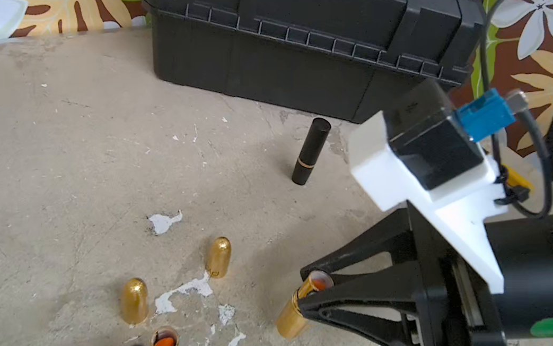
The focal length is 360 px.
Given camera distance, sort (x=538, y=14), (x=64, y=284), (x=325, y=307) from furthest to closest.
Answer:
(x=538, y=14), (x=64, y=284), (x=325, y=307)

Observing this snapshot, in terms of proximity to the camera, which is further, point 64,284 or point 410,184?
point 64,284

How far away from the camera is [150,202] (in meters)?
0.342

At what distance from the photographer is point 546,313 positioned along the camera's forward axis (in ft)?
0.562

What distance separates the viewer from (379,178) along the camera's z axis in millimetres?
153

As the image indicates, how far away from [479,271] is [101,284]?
0.857ft

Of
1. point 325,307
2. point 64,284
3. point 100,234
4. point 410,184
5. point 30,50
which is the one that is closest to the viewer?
point 410,184

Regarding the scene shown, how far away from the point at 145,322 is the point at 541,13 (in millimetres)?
679

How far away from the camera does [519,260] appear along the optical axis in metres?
0.175

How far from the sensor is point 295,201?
39.3 cm

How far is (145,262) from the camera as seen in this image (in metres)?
0.302

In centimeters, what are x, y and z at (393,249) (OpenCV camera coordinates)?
(6.9, 4.3, 21.6)

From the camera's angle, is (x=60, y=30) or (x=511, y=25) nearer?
(x=60, y=30)

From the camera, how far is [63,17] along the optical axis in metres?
0.511

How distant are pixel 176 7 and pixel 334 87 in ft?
0.708

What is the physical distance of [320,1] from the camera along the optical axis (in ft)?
1.303

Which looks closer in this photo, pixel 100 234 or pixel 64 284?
pixel 64 284

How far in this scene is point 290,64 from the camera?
1.467ft

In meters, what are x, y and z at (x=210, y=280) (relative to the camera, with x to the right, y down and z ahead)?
(-0.057, 0.085, 0.307)

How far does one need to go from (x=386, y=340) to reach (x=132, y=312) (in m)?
0.174

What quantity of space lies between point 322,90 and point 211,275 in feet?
0.910

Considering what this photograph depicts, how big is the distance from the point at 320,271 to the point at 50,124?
32.1 centimetres

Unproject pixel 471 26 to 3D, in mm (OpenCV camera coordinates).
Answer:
(227, -160, 415)
